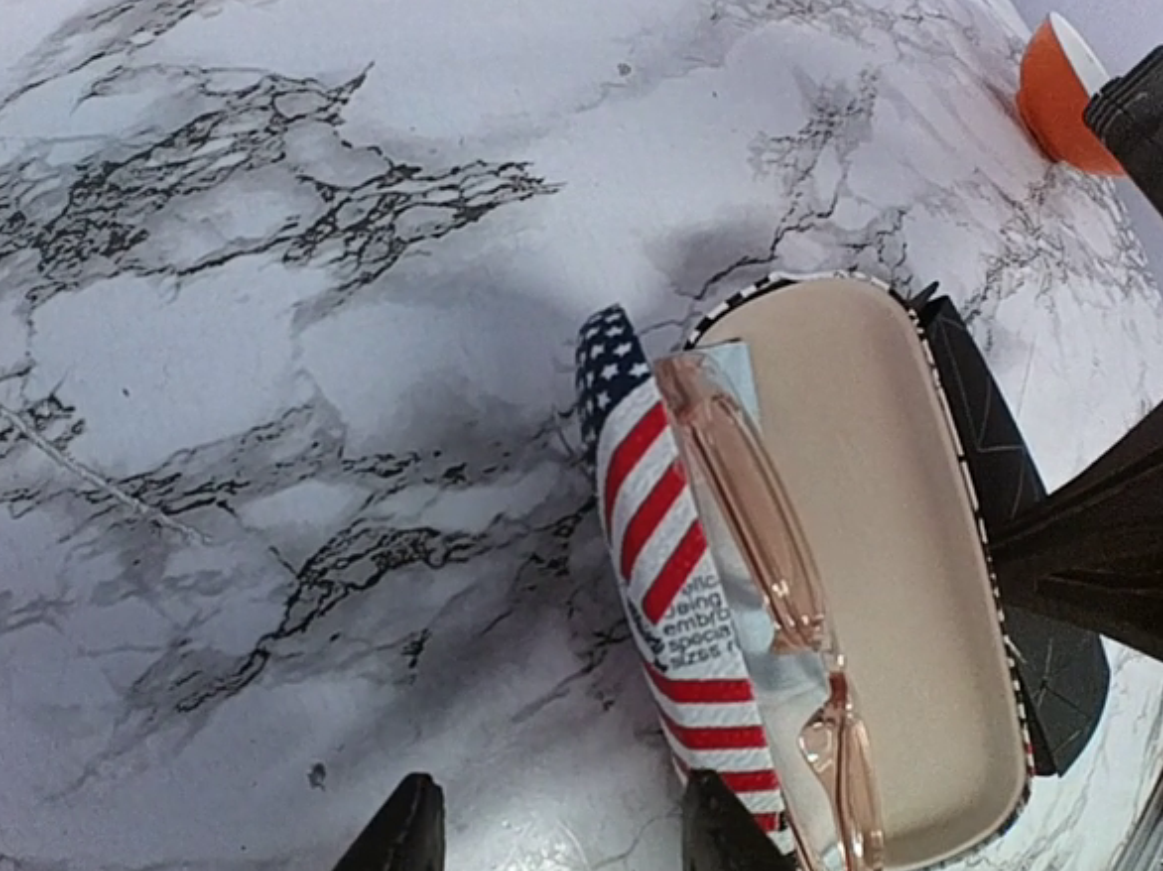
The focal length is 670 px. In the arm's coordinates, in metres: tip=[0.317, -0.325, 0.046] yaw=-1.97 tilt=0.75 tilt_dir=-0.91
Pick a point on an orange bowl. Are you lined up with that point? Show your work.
Orange bowl: at (1062, 72)
Where the gripper would land if lowered vertically: (486, 752)
Gap right in the picture ≈ 0.315 m
Gap up in the picture ≈ 0.298 m
Picture right, in the arm's axes = (cos(yaw), sin(yaw)) = (cos(-1.97), sin(-1.97)) = (-0.389, -0.921)
Picture up, in the arm's axes = (-sin(yaw), cos(yaw)) = (0.921, -0.389)
Move = gap right * picture right + gap up * picture up = 0.315 * (-0.389, -0.921) + 0.298 * (0.921, -0.389) = (0.152, -0.406) m
Target = tip + move = (0.317, -0.325) + (0.152, -0.406) = (0.469, -0.731) m
Length of the move = sqrt(0.152^2 + (-0.406)^2) = 0.434 m
Lined up (within 0.02 m)? 0.434 >= 0.02, so no
